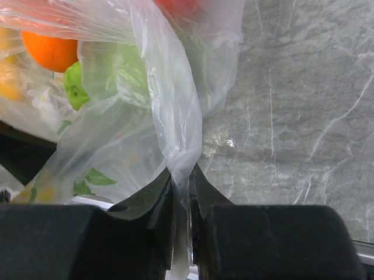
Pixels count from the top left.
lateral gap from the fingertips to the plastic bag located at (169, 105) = 0.9 centimetres to the left
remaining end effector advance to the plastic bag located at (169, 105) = 2.8 centimetres
